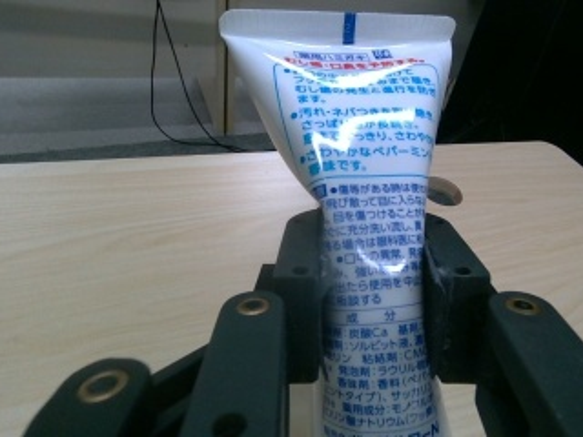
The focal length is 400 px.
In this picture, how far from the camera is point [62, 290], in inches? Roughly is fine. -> ~11 in.
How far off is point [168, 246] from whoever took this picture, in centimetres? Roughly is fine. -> ~32 cm.
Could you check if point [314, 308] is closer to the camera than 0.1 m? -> Yes.
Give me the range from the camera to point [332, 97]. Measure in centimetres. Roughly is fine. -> ~9 cm.
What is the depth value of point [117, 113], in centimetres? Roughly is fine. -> ~140 cm.
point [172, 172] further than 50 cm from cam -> No.
